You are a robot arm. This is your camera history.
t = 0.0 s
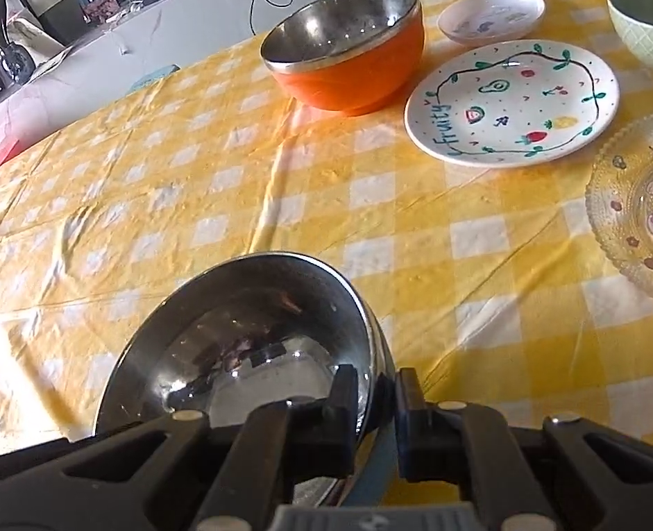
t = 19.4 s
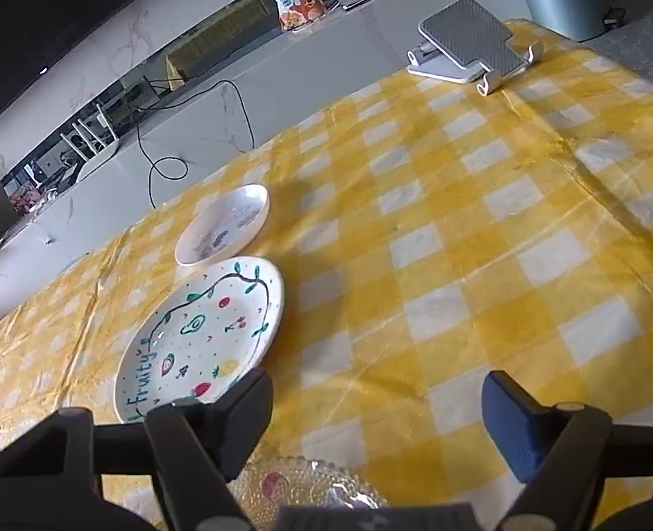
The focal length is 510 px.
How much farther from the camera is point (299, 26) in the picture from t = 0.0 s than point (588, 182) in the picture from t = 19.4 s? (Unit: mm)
138 mm
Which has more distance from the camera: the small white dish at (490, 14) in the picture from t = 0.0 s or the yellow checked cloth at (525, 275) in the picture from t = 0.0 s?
the small white dish
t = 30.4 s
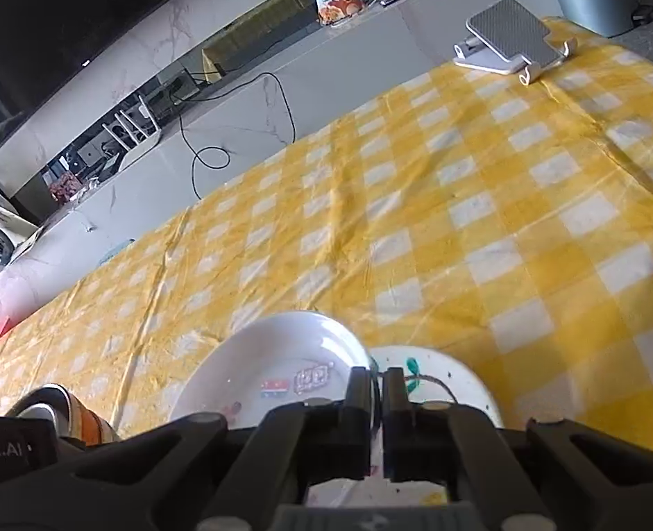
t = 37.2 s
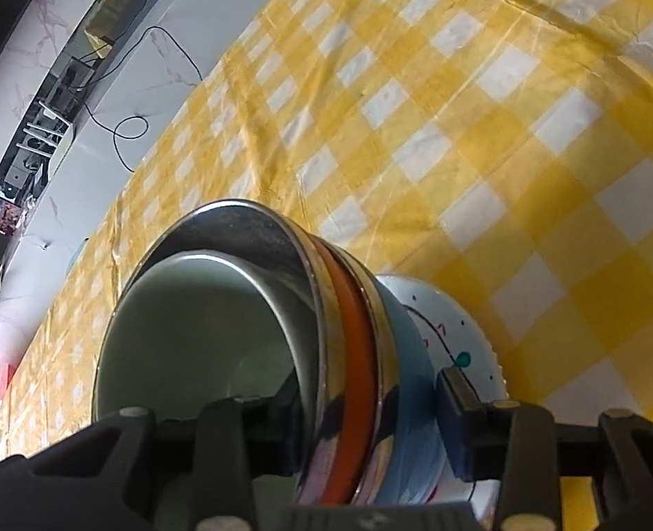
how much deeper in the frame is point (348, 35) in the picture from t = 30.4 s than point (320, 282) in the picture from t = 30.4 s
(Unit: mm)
approx. 1050 mm
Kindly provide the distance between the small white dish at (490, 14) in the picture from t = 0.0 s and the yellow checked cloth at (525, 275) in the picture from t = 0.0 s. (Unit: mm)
approx. 282 mm
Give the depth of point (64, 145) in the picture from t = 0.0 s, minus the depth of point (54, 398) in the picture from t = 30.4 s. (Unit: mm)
378 mm
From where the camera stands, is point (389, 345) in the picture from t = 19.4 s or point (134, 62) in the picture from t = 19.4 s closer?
point (389, 345) in the picture from t = 19.4 s
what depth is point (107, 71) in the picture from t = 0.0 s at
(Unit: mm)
approx. 1645 mm
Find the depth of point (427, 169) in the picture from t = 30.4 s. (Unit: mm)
approx. 402 mm
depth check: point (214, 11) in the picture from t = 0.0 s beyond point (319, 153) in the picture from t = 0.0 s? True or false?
true
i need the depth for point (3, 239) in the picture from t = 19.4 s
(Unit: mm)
approx. 1769 mm
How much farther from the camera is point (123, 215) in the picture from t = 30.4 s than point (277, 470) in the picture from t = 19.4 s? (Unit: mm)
1527 mm
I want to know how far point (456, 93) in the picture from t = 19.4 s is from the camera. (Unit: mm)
approx. 405 mm
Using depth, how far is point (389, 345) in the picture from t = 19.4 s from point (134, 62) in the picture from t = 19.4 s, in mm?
approx. 1675 mm
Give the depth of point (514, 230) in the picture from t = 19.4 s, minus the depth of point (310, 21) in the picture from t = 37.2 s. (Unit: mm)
-163 mm
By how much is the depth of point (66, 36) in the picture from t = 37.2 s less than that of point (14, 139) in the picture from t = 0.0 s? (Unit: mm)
338 mm
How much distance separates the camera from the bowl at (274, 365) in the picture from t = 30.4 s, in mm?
approx. 181 mm
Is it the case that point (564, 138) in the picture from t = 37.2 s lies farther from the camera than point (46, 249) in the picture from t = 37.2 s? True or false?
false
